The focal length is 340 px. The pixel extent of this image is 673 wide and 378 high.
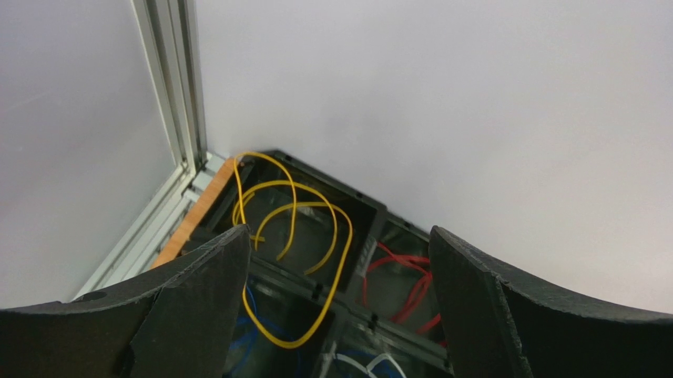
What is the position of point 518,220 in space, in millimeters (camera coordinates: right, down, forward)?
(169, 26, 322)

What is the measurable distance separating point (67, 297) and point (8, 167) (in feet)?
0.710

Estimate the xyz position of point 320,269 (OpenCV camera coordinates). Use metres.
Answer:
(-0.025, 0.095, 0.418)

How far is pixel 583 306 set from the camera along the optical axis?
68 millimetres

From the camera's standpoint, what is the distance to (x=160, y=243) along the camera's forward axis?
0.413 m

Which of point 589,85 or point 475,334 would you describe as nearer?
point 475,334

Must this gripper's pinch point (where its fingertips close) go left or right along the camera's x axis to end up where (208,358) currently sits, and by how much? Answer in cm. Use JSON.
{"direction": "left", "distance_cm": 4.0}

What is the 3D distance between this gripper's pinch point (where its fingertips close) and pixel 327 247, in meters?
0.289

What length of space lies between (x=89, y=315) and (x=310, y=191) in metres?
0.357

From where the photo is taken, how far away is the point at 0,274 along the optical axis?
0.256m

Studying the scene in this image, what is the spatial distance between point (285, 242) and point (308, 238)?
2.9cm

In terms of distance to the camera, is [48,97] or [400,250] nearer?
[48,97]

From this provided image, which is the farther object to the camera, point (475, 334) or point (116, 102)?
point (116, 102)

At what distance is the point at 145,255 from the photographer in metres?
0.406

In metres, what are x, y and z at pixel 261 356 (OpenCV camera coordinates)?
(-0.086, 0.176, 0.364)

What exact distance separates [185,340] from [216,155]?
401mm

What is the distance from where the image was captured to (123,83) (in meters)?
0.275

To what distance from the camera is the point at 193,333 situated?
0.092 meters

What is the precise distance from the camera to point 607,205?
266 mm

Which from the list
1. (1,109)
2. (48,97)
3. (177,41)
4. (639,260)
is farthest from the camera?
(639,260)

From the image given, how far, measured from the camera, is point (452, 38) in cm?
20.6

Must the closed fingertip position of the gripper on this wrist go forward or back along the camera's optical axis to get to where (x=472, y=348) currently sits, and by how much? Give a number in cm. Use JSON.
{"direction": "back", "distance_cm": 5.0}

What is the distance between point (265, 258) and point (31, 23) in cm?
23.4

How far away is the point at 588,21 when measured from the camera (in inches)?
6.77

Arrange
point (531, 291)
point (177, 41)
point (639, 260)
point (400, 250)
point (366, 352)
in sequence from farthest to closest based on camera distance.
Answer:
point (400, 250) → point (366, 352) → point (639, 260) → point (177, 41) → point (531, 291)

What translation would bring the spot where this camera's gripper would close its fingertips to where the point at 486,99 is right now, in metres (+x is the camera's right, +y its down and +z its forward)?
(0.099, -0.082, 0.082)

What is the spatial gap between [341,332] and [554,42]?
0.919ft
